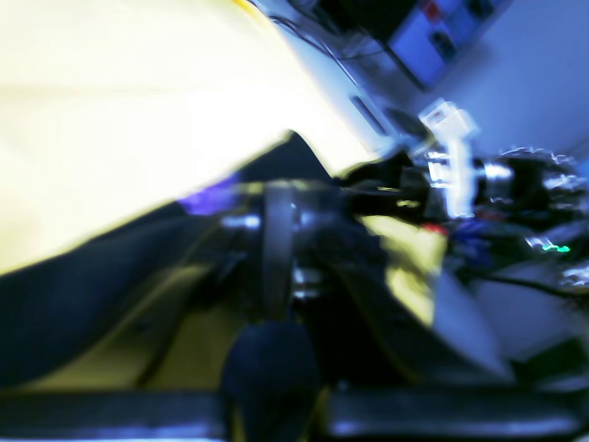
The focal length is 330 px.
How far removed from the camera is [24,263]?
15.5cm

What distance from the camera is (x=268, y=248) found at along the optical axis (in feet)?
0.31

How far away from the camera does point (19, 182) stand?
0.566ft

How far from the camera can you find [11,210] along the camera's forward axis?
0.16 metres

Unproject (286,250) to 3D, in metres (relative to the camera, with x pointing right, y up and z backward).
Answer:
(-0.002, -0.009, -0.096)

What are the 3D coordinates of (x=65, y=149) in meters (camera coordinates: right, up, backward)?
(-0.146, 0.046, -0.203)

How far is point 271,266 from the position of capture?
0.315 ft

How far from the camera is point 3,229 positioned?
6.14 inches

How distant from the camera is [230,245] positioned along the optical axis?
9.2 centimetres

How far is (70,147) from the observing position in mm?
206

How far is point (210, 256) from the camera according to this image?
0.279ft
